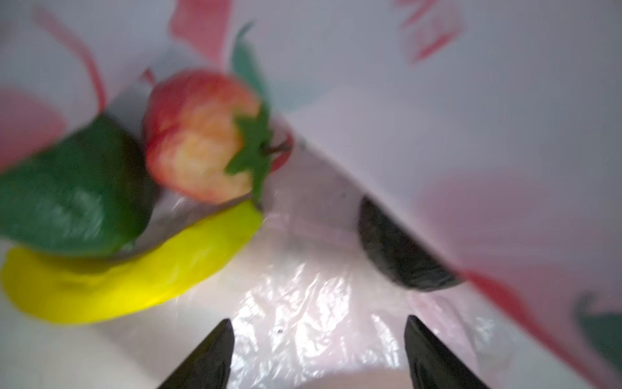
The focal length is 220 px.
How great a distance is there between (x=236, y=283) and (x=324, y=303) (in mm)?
60

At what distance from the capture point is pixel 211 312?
0.487 ft

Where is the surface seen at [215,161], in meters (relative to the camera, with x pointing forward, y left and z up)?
(0.101, 0.044, 0.016)

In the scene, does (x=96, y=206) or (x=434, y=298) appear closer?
(x=96, y=206)

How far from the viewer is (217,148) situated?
0.099 m

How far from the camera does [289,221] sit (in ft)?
0.464

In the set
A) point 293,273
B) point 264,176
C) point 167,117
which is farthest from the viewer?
point 293,273

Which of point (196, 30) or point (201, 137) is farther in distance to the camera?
point (196, 30)

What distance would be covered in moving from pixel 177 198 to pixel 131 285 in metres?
0.051

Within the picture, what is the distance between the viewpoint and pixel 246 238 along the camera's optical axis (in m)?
0.121

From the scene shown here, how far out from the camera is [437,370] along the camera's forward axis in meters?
0.068

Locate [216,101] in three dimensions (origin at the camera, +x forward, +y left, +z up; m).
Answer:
(0.098, 0.043, 0.041)

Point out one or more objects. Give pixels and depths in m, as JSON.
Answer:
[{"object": "banana", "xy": [134, 269], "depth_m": 0.113}, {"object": "strawberry", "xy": [198, 134], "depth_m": 0.096}]

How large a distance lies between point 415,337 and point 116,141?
0.159 m

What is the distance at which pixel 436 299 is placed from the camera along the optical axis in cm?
14.6

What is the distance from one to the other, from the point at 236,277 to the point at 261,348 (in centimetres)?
5.0

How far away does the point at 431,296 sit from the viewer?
0.146 meters

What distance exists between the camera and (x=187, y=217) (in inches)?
5.52
